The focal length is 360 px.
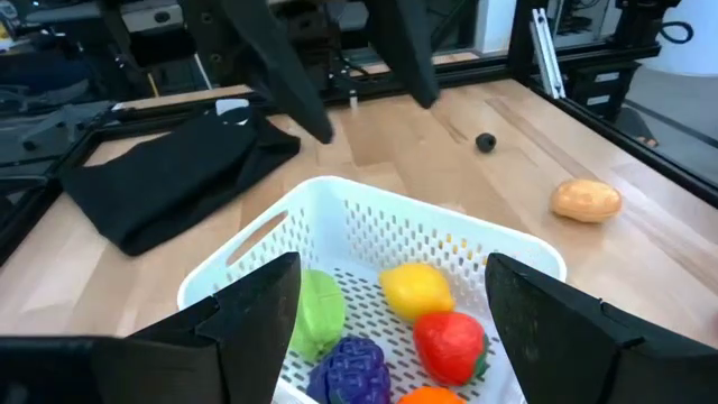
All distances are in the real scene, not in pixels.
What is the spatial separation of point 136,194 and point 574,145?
540mm

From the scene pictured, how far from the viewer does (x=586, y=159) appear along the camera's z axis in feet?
1.433

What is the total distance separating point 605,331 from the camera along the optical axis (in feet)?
0.202

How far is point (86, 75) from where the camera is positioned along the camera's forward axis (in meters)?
2.641

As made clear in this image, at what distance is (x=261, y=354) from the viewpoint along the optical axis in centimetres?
7.6

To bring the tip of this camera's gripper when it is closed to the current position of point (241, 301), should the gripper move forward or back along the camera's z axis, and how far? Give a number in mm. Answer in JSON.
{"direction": "back", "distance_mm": 38}

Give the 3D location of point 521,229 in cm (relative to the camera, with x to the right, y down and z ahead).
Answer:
(15.3, 2.3, 35.0)

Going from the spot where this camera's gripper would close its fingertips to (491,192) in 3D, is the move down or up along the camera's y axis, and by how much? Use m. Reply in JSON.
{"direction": "up", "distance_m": 0.034}

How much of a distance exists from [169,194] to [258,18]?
1.018 feet

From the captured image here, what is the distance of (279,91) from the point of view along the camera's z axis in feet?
0.521

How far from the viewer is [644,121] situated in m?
2.291

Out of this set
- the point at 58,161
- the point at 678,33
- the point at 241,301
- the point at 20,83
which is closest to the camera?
the point at 241,301

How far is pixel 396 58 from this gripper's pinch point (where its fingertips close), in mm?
123

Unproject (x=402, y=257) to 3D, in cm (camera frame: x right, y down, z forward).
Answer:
(3.2, 4.1, 29.0)

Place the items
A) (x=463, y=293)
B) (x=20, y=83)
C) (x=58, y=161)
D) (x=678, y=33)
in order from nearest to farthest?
(x=463, y=293) → (x=58, y=161) → (x=678, y=33) → (x=20, y=83)

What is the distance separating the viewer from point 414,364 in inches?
9.95

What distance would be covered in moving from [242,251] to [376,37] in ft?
0.749

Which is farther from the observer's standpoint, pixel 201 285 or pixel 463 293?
pixel 463 293

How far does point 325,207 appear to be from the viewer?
11.86 inches

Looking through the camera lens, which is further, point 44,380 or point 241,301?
point 241,301

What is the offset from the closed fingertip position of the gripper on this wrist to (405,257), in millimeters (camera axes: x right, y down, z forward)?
(24, 22, 179)

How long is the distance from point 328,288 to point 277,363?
17.8 cm

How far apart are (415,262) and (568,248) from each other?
150 mm

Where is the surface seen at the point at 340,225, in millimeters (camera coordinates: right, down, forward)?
(-19, 16, 310)

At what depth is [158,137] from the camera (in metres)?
0.532

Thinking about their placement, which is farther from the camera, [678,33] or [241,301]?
[678,33]
